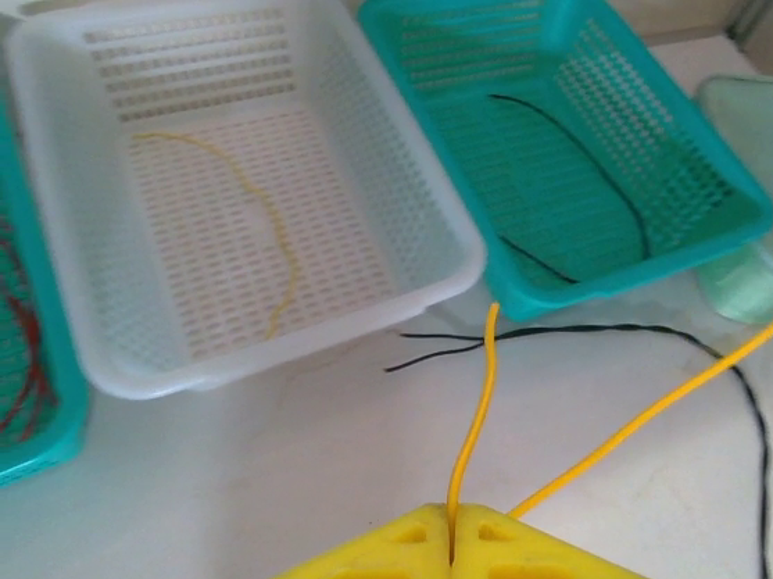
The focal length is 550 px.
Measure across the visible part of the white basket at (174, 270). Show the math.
Actual size ~ 26.6 cm
Opposite edges: (45, 222), (416, 126)
Size in pixels = sqrt((416 - 45)**2 + (222 - 126)**2) = 383 px
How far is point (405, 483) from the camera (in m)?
0.411
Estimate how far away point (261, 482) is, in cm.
39.5
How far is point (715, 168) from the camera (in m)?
0.489
